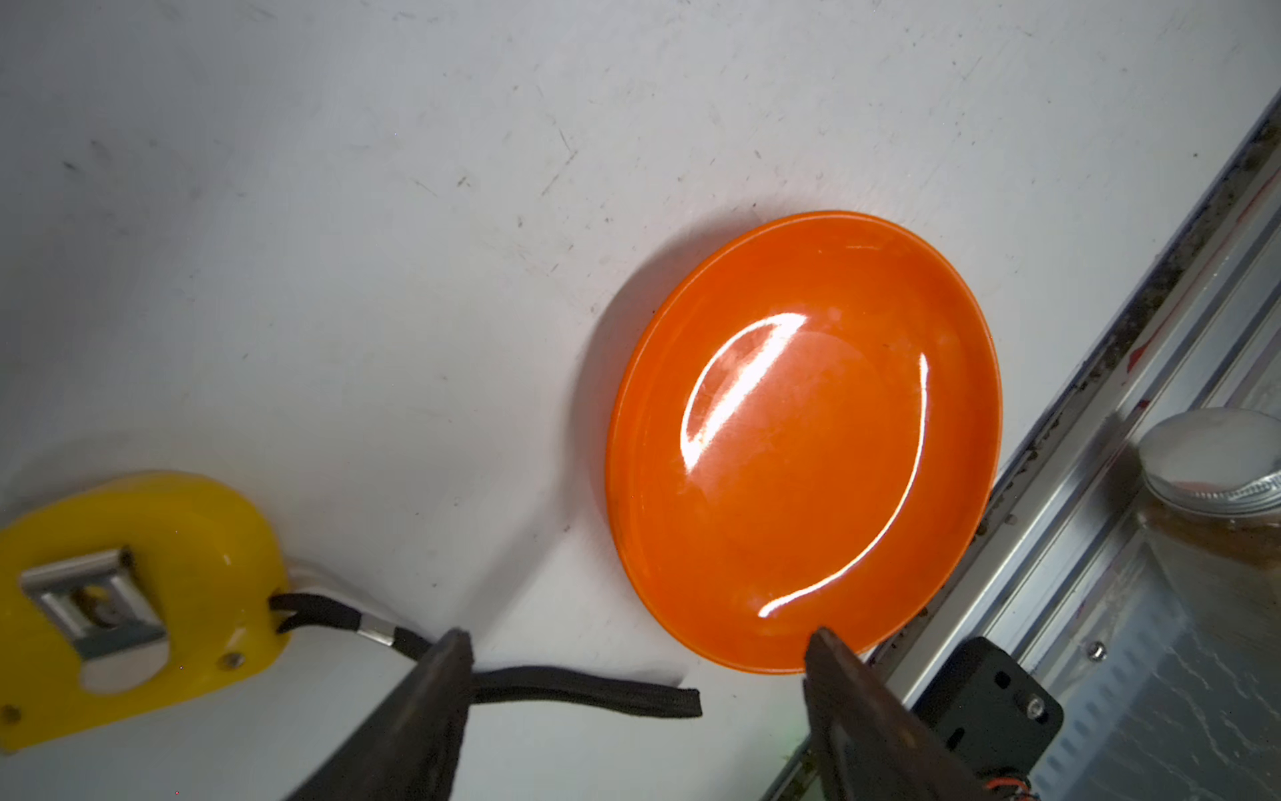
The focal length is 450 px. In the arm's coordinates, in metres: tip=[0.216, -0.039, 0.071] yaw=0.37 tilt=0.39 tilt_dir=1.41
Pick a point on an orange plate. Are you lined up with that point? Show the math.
Orange plate: at (802, 457)
Going straight down, the gripper lands at: (594, 523)
Gap right in the image ≈ 0.079 m
Gap up in the image ≈ 0.018 m
Image right, in the arm's axes = (cos(yaw), sin(yaw)) = (cos(0.37), sin(0.37)) = (0.932, 0.362)
Image up, in the arm's axes = (-sin(yaw), cos(yaw)) = (-0.362, 0.932)
Move = gap right * image right + gap up * image up = 0.079 * (0.932, 0.362) + 0.018 * (-0.362, 0.932) = (0.067, 0.045) m
Goal = tip + move = (0.216, -0.039) + (0.067, 0.045) = (0.283, 0.006) m
Length of the move = sqrt(0.067^2 + 0.045^2) = 0.081 m
Lined up (within 0.02 m)? 0.081 >= 0.02, so no
